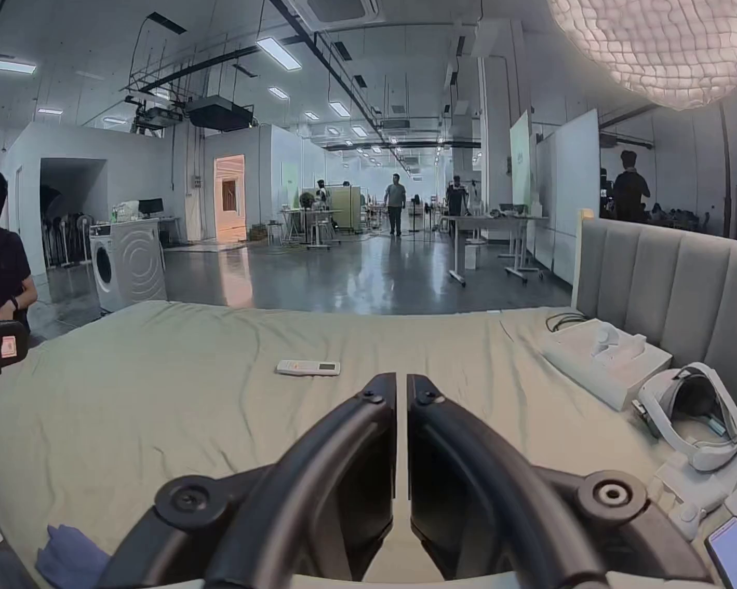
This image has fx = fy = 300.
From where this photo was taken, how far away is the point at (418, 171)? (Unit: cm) 657.1cm
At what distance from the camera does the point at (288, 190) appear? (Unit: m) 7.052m
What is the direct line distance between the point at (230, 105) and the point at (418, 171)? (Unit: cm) 485.5cm
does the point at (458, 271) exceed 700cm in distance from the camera no
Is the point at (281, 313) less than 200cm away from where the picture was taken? yes
